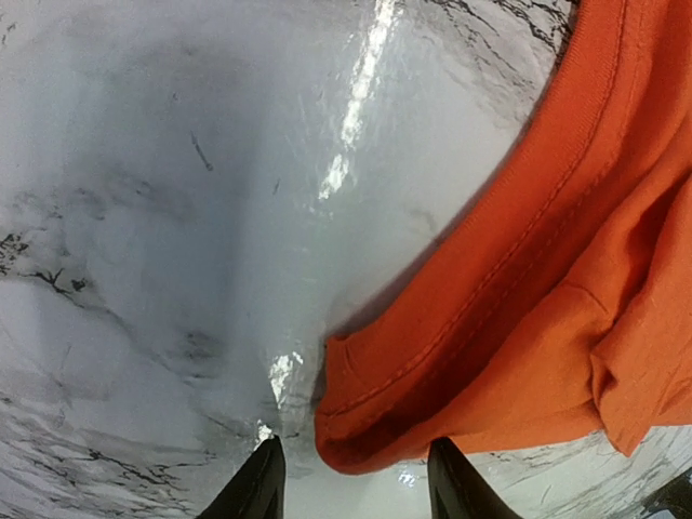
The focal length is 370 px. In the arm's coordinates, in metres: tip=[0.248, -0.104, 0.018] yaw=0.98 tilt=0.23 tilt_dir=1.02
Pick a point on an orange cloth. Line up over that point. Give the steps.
Orange cloth: at (542, 330)
Spot straight below the gripper: (351, 441)
Gap right in the image: about 0.048 m
Gap up in the image: about 0.037 m
Image right, in the arm's axes = (cos(yaw), sin(yaw)) = (cos(0.98), sin(0.98)) = (0.557, 0.830)
Image up, in the arm's axes = (-sin(yaw), cos(yaw)) = (-0.830, 0.557)
Move = gap right * image right + gap up * image up = 0.048 * (0.557, 0.830) + 0.037 * (-0.830, 0.557) = (-0.004, 0.060) m
Goal = tip + move = (0.248, -0.104) + (-0.004, 0.060) = (0.244, -0.044) m
Length of the move = sqrt((-0.004)^2 + 0.060^2) = 0.060 m
Already lined up (within 0.02 m)? 0.060 >= 0.02, so no
